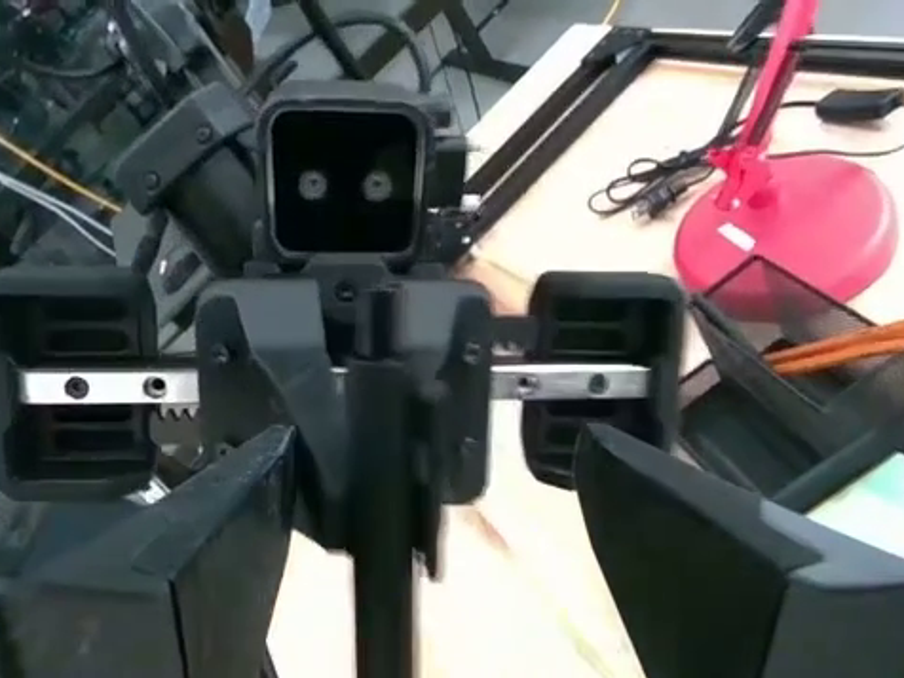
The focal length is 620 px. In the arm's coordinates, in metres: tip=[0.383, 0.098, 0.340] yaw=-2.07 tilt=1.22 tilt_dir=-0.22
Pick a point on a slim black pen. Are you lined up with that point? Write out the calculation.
Slim black pen: pixel (375, 437)
Where the gripper would land, going straight down: (444, 446)
Gap right in the picture ≈ -0.009 m
Gap up in the picture ≈ 0.001 m
Picture right, in the arm's axes = (cos(yaw), sin(yaw)) = (cos(-2.07), sin(-2.07)) = (-0.479, -0.878)
Picture up, in the arm's axes = (-sin(yaw), cos(yaw)) = (0.878, -0.479)
Move = gap right × picture right + gap up × picture up = -0.009 × (-0.479, -0.878) + 0.001 × (0.878, -0.479) = (0.005, 0.007) m
New position = tip + move = (0.383, 0.098) + (0.005, 0.007) = (0.388, 0.105) m
Length of the move = √(0.005² + 0.007²) = 0.009 m
Lined up (within 0.02 m)? 0.009 < 0.02, so yes
